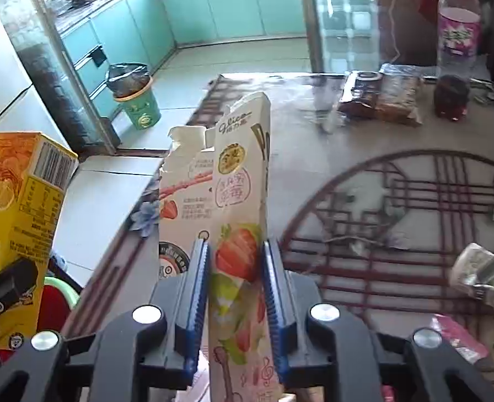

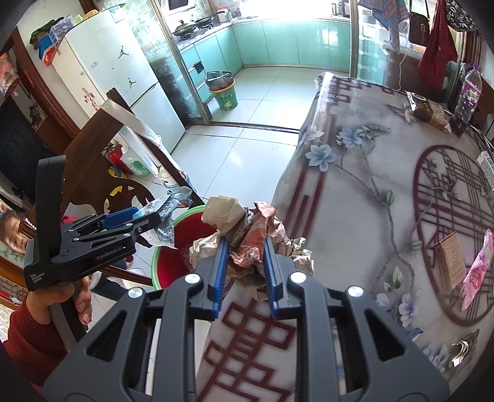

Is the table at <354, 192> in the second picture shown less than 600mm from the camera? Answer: yes
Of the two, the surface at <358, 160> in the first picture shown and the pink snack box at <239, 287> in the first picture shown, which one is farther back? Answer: the surface at <358, 160> in the first picture shown
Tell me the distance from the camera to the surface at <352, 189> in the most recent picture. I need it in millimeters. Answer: 283mm
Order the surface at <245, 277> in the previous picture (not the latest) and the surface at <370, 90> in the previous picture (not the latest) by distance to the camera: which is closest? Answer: the surface at <245, 277> in the previous picture (not the latest)
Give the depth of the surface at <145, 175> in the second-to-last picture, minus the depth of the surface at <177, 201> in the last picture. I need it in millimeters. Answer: 1507mm
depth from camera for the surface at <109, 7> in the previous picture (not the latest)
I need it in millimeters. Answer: 1917mm
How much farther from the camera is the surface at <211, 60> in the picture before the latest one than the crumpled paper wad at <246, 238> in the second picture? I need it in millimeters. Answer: 2375mm
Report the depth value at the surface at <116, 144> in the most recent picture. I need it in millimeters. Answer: 1420mm
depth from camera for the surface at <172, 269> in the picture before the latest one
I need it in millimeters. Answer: 157mm
